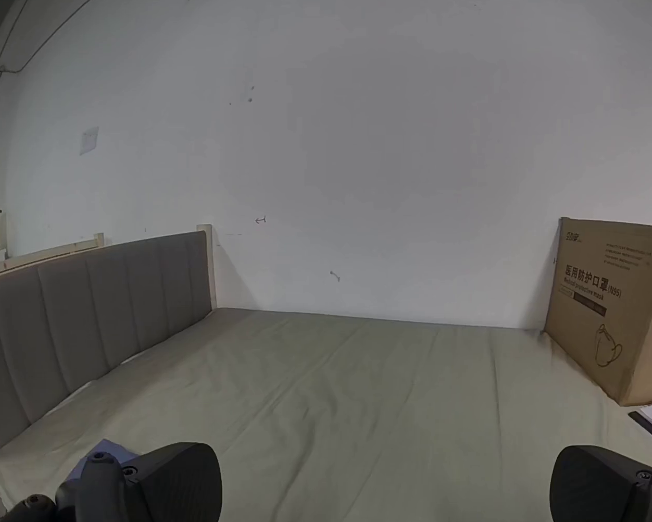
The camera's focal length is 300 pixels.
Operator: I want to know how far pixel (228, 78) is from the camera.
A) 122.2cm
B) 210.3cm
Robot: A)
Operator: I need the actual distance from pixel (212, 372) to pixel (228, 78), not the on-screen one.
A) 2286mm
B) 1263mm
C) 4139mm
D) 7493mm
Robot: B)
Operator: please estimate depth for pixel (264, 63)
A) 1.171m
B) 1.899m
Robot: A)
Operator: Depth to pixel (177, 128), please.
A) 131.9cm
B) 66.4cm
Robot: A)
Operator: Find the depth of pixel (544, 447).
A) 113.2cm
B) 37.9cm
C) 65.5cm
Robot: B)
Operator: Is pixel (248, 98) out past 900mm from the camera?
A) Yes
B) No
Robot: A)
